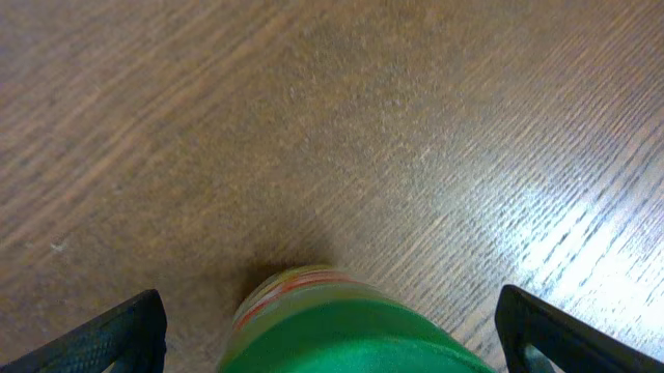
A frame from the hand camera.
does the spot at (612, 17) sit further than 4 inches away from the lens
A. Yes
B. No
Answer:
A
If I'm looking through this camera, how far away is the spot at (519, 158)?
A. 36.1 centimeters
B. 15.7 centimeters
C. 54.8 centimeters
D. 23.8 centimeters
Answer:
B
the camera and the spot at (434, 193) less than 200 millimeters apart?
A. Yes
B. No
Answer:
A
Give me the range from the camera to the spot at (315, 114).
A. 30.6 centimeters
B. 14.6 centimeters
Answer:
B
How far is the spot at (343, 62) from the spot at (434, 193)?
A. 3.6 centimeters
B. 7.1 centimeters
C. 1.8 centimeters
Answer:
B
